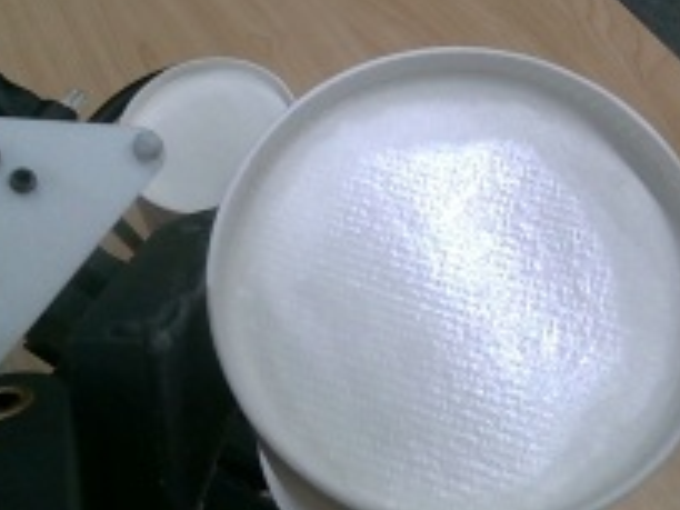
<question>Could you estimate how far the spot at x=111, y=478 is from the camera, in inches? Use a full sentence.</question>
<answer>Along the camera's viewing axis, the spot at x=111, y=478 is 2.9 in out.</answer>
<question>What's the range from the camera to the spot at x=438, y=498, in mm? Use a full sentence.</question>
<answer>The estimated depth of the spot at x=438, y=498 from the camera is 74 mm.</answer>
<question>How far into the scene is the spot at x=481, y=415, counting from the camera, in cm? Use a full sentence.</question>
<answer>Along the camera's viewing axis, the spot at x=481, y=415 is 7.6 cm out.</answer>
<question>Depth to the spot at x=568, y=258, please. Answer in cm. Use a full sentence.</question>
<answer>The spot at x=568, y=258 appears at a camera distance of 8.1 cm.</answer>
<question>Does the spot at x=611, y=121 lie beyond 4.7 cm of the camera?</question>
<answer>Yes</answer>
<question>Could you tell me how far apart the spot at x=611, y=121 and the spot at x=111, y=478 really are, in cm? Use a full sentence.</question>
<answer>The actual distance between the spot at x=611, y=121 and the spot at x=111, y=478 is close to 6.7 cm.</answer>
